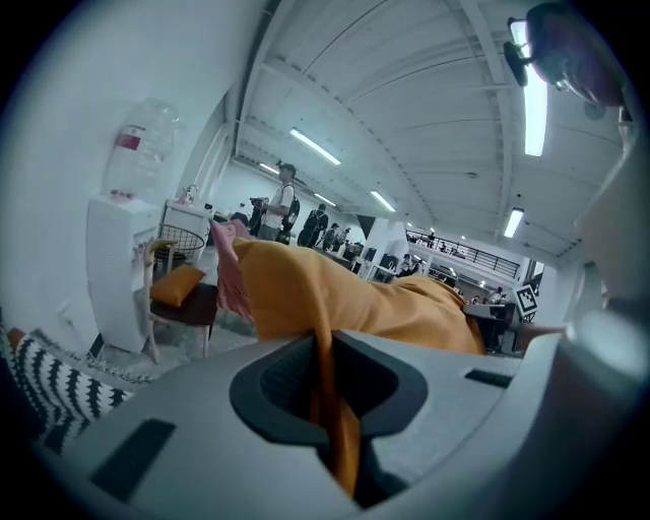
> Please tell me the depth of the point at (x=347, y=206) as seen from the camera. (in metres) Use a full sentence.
From the lens, the point at (x=347, y=206) is about 5.63 m away.
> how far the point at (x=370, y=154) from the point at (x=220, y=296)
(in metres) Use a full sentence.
Measured point to point, the point at (x=370, y=154) and the point at (x=220, y=296) are 3.37 m apart.
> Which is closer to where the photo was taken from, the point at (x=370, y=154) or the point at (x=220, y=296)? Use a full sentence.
Of the point at (x=370, y=154) and the point at (x=220, y=296), the camera is closer to the point at (x=220, y=296).
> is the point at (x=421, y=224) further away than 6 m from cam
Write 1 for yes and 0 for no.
0
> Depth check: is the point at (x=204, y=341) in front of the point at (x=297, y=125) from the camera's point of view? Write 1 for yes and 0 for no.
1
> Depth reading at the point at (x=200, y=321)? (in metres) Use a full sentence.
Seen from the camera, the point at (x=200, y=321) lies at a depth of 0.59 m.
